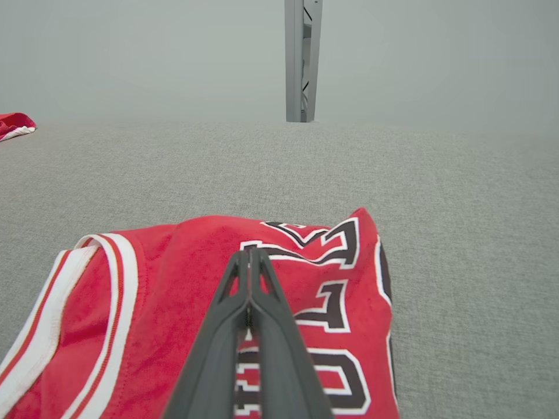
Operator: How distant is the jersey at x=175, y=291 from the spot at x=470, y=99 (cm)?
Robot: ~68.5 centimetres.
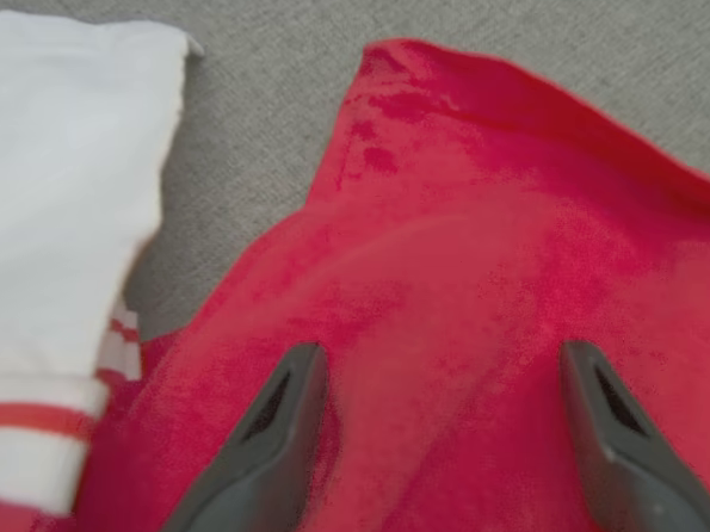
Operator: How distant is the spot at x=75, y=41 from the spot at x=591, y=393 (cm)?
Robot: ~13.9 centimetres.
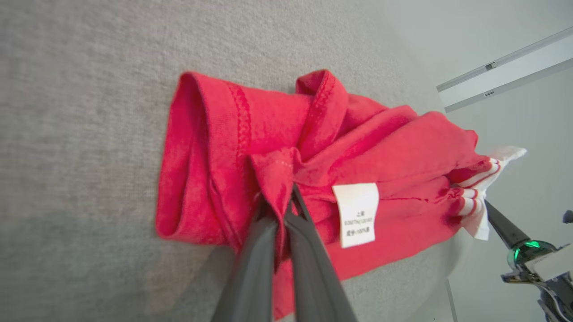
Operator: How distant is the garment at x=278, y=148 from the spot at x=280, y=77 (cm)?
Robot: ~5.6 centimetres.
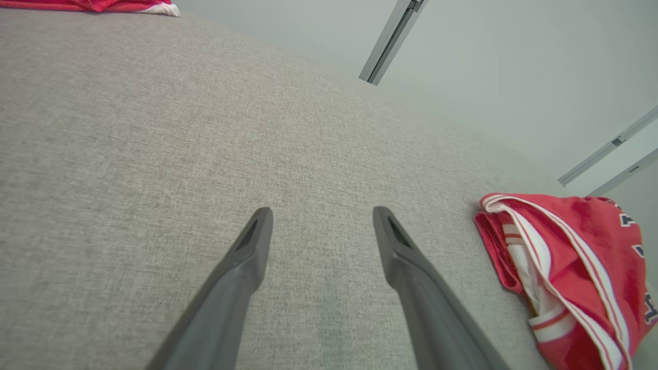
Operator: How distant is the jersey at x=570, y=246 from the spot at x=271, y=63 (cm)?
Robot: ~33.9 centimetres.
